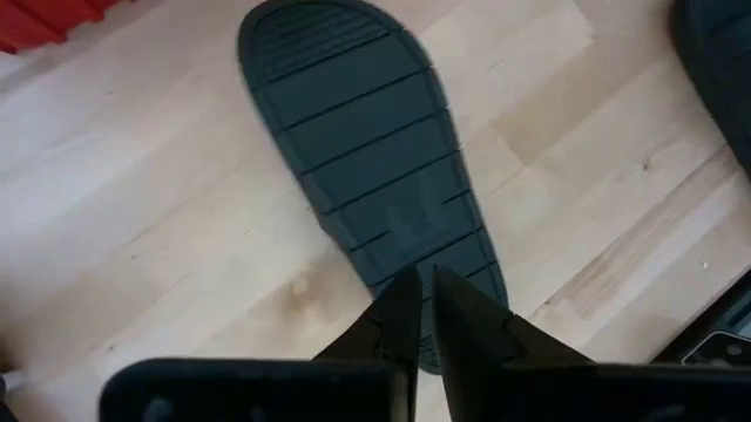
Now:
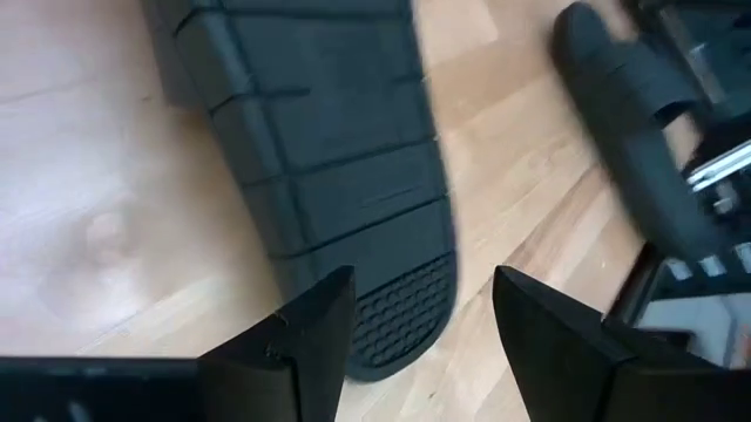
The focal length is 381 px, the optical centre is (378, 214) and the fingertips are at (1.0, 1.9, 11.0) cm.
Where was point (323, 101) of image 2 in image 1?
[398, 232]
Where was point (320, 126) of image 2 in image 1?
[397, 247]
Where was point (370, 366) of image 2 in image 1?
[435, 366]
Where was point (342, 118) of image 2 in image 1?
[409, 238]
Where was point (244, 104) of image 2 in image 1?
[355, 252]
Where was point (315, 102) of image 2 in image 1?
[392, 236]
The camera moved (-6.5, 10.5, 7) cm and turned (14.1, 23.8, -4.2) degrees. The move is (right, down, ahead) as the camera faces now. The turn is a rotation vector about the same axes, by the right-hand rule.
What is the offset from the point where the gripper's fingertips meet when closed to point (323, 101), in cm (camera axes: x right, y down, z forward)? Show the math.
Match in image 1: (398, 232)
Lens distortion: small
With the camera's turn undone = (398, 232) rotated by (-14.1, -23.8, 4.2) degrees = (224, 331)
Disparity in y = 331 - 101 = 230 px
Pixels from centre = 331 - 214 = 117 px
Depth = (focal length * move down - pixels from centre * move ahead) / disparity = (381 * 10.5 - 117 * 7) / 230 = (4000.5 - 819) / 230 = 3181.5 / 230 = 13.8 cm
Right of the camera = (x - centre x) * depth / focal length = (323 - 378) * 13.8 / 381 = -2.0 cm
Down from the camera = (y - centre y) * depth / focal length = (101 - 214) * 13.8 / 381 = -4.1 cm
Offset = (right, down, depth) - fingertips = (-2.0, -4.1, 13.8) - (1.0, 1.9, 11.0) = (-3.0, -6.0, 2.8) cm
Between the fingers? no
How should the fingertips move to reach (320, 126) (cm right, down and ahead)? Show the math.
Match in image 1: (397, 247)
Lens distortion: small
With the camera's turn undone = (397, 247) rotated by (-14.1, -23.8, 4.2) degrees = (221, 348)
Disparity in y = 348 - 126 = 222 px
Pixels from centre = 348 - 214 = 134 px
Depth = (focal length * move down - pixels from centre * move ahead) / disparity = (381 * 10.5 - 134 * 7) / 222 = (4000.5 - 938) / 222 = 3062.5 / 222 = 13.8 cm
Right of the camera = (x - centre x) * depth / focal length = (320 - 378) * 13.8 / 381 = -2.1 cm
Down from the camera = (y - centre y) * depth / focal length = (126 - 214) * 13.8 / 381 = -3.2 cm
Offset = (right, down, depth) - fingertips = (-2.1, -3.2, 13.8) - (1.0, 1.9, 11.0) = (-3.1, -5.1, 2.8) cm
Between the fingers? no
